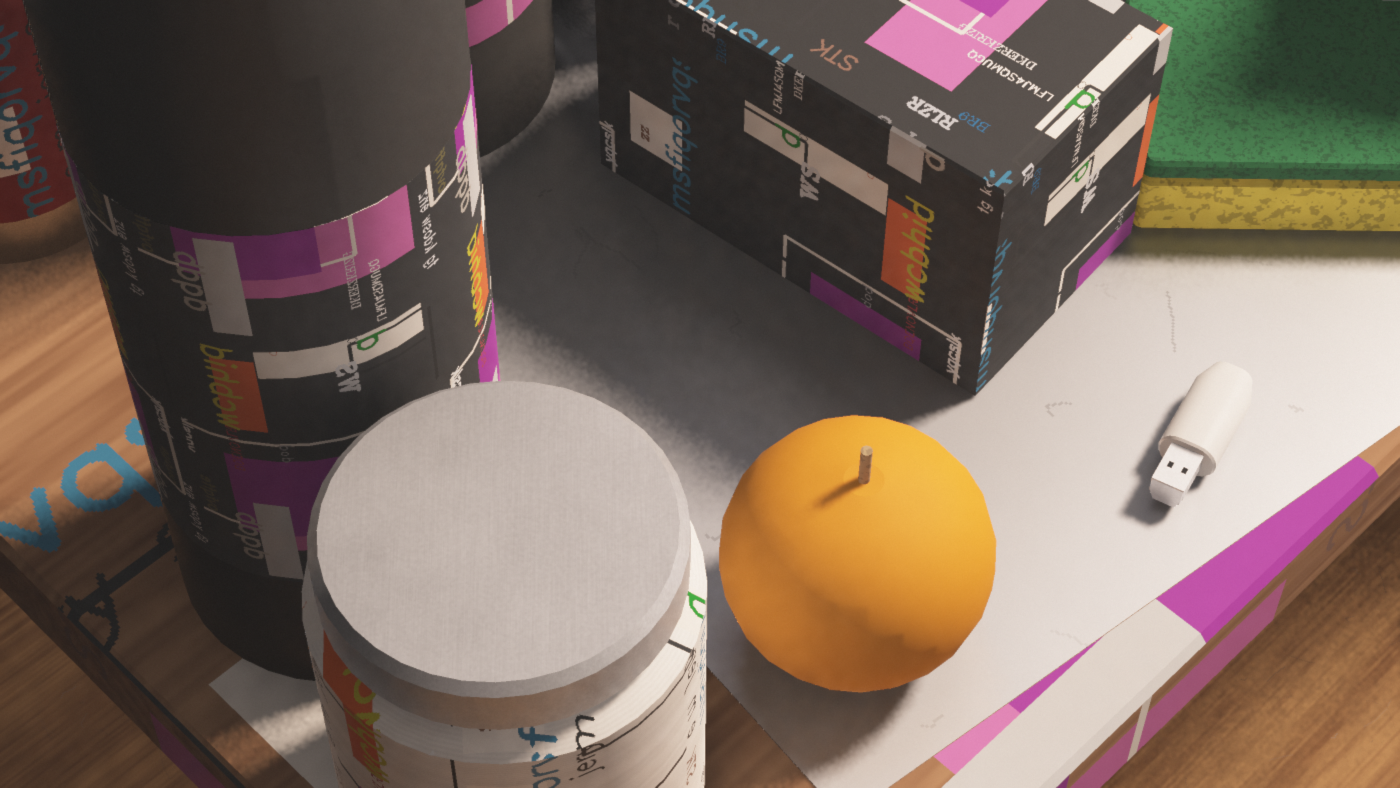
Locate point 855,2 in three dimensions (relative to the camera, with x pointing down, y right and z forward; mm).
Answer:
(-90, 36, 600)

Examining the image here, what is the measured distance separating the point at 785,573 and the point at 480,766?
0.094 meters

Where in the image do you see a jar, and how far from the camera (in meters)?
(507, 599), 0.466 meters

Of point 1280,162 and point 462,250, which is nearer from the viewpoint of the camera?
point 462,250

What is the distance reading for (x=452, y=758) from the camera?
469mm

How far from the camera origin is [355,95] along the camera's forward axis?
1.436 feet

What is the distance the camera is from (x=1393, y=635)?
1631 millimetres

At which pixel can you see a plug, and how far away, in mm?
(1201, 430), 603 mm

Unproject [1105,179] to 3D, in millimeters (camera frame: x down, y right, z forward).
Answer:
(-51, 96, 615)

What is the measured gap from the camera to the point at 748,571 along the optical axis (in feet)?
1.786

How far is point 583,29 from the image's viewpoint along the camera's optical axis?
0.694 m

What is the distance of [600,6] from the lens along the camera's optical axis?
24.46 inches

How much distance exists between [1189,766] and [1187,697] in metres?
1.002

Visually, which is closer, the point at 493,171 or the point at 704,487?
the point at 704,487

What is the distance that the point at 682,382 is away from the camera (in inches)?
24.60

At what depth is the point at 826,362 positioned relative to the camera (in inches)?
24.76

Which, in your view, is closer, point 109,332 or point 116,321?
point 116,321

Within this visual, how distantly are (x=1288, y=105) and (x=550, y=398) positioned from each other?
24.3cm

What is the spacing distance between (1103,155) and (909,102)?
5.3 cm
